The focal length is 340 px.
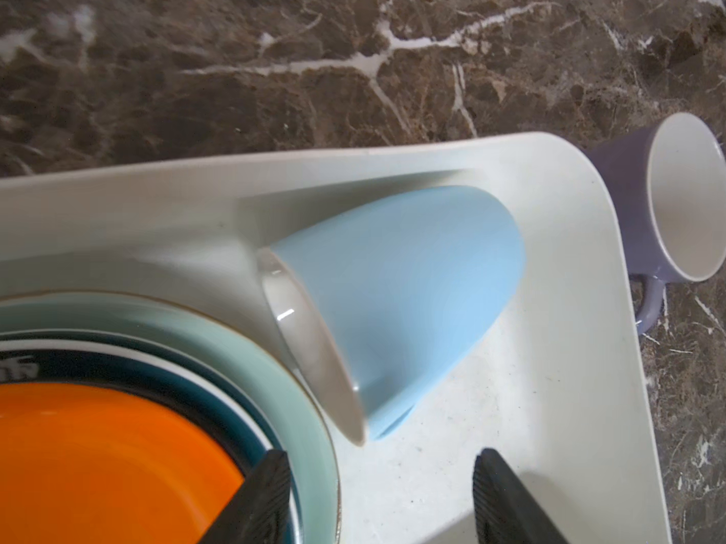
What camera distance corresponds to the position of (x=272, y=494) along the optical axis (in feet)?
0.268

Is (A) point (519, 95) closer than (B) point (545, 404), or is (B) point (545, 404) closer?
(B) point (545, 404)

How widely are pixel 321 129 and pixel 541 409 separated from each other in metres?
0.218

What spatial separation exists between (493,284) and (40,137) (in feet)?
0.648

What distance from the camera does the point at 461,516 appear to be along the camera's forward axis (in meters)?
0.213

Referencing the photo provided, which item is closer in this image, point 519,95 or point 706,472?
point 519,95

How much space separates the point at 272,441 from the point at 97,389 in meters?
0.065

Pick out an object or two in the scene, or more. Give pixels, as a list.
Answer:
- mint-green plate (266, 349)

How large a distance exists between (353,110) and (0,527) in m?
0.214

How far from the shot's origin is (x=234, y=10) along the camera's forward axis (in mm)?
181

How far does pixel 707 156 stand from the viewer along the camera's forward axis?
19.6 centimetres

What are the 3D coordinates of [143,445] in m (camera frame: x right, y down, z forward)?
(-0.077, 0.057, 0.125)

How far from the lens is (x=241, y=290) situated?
0.175 meters

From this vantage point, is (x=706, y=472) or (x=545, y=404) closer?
(x=545, y=404)

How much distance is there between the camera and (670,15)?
0.335 meters

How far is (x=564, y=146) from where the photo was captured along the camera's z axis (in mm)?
155

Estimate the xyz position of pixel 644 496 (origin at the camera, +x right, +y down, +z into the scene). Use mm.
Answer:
(150, 111, 174)

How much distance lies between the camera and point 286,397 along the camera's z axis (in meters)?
0.158
